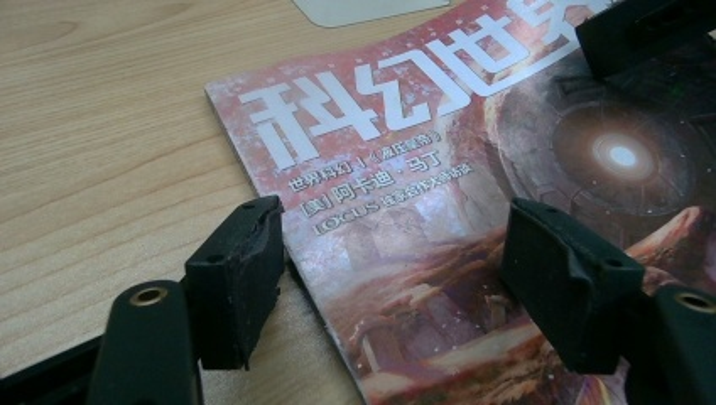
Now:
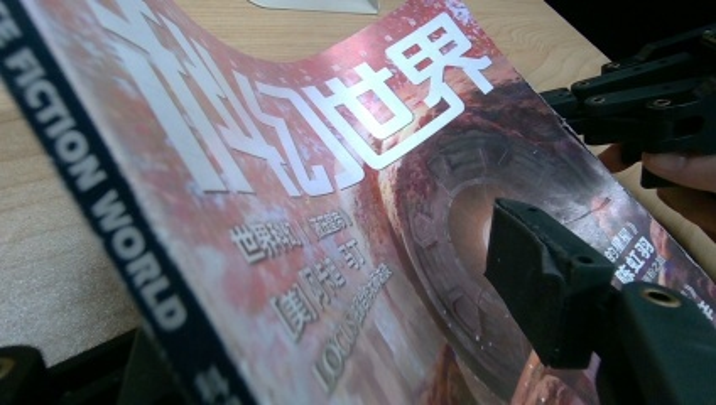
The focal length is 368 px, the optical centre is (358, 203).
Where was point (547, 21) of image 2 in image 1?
out of view
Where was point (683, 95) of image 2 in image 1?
out of view
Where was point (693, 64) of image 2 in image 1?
out of view
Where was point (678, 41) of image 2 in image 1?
out of view
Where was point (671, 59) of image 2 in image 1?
out of view
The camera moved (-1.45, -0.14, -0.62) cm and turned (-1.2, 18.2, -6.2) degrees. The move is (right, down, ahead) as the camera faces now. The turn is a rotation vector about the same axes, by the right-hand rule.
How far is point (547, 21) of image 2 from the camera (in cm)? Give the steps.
Same point in image 1: out of view, so can't triangulate
Depth ≈ 39.2 cm
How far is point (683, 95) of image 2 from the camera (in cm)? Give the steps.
Same point in image 1: out of view, so can't triangulate
Depth ≈ 15.1 cm
